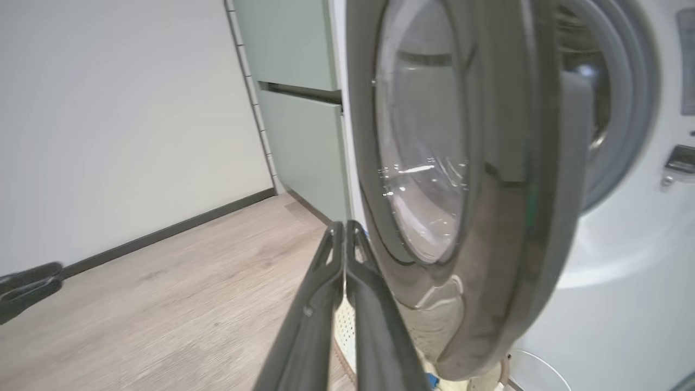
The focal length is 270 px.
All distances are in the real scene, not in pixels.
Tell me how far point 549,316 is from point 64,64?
1341mm

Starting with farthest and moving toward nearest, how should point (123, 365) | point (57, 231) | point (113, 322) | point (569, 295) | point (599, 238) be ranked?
1. point (57, 231)
2. point (113, 322)
3. point (123, 365)
4. point (569, 295)
5. point (599, 238)

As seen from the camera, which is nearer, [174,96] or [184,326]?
[184,326]

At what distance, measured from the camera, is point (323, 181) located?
829 millimetres

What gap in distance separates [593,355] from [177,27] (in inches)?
51.32

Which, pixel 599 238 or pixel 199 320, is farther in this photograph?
pixel 199 320

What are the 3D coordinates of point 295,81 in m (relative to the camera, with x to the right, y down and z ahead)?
(-0.141, -0.319, 0.734)

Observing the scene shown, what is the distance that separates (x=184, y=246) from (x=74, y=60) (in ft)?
2.299

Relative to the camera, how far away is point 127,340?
2.216 ft

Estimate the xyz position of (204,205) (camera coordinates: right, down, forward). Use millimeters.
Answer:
(-614, 39, 1151)

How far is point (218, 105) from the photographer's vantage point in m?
1.021

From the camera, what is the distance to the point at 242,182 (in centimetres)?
119.9

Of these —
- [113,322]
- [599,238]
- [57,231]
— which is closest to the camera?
[599,238]

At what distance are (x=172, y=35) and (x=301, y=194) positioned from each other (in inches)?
27.71

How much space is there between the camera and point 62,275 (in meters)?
0.960

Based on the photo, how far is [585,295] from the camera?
0.312m

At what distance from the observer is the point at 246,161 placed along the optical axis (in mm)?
1168

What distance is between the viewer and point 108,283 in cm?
87.7

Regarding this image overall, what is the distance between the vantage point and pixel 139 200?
3.318 ft

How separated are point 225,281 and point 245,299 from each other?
0.406 ft

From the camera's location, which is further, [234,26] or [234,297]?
[234,26]

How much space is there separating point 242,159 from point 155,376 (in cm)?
80.9

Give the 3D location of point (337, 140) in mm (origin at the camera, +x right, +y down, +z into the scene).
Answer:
(-19, -139, 664)
